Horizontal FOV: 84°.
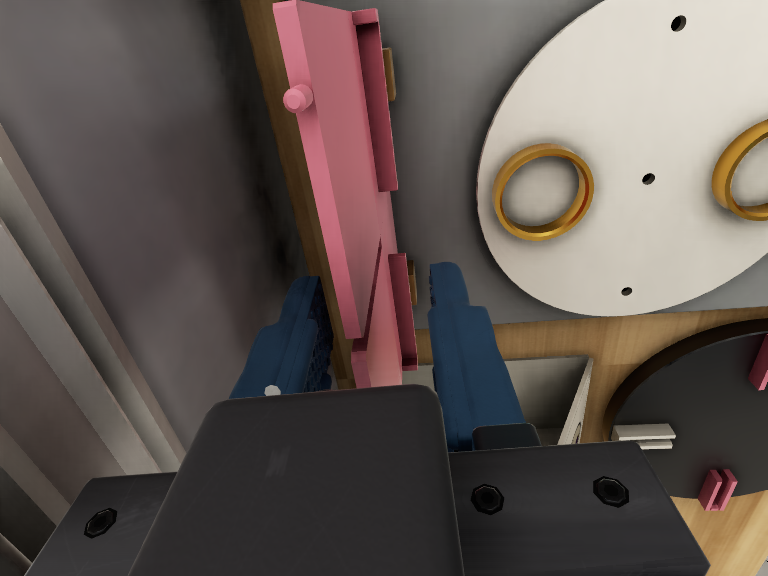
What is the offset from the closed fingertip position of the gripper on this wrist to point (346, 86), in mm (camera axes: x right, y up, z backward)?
(-11, 72, 17)

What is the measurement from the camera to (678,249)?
261mm

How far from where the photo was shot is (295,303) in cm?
13.6

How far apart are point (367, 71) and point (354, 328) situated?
116 millimetres

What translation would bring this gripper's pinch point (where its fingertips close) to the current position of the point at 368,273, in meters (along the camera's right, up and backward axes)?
(-0.004, 0.010, 0.002)

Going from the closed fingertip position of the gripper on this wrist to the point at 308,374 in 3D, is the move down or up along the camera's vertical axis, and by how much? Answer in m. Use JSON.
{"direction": "down", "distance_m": 0.020}

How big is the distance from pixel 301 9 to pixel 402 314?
0.174 m

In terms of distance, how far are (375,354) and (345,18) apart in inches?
4.73

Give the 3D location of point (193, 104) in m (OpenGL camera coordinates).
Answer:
(-0.094, 0.091, -0.211)

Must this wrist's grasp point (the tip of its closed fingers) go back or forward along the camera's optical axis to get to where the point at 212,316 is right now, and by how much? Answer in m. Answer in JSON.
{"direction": "forward", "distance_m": 0.055}

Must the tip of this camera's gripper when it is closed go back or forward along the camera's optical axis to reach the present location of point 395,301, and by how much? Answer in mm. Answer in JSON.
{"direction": "forward", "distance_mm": 84}

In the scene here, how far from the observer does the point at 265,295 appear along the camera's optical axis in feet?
0.923

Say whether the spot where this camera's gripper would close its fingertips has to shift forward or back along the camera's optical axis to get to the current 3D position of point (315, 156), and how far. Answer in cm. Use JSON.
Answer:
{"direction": "back", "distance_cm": 5.4}

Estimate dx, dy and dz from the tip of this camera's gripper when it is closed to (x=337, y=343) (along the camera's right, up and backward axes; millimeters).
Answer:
(-36, -41, -193)

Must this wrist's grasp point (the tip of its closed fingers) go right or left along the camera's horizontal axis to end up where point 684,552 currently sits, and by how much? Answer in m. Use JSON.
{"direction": "right", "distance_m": 0.040}

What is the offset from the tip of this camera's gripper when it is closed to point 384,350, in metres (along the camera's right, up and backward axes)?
(0.002, -0.022, -0.026)

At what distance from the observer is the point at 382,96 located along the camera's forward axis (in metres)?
0.186

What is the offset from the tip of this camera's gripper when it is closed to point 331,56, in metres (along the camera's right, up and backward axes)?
(-0.013, 0.070, 0.038)

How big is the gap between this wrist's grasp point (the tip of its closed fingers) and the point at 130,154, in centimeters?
11.1

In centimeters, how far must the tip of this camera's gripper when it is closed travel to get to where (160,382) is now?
9.4
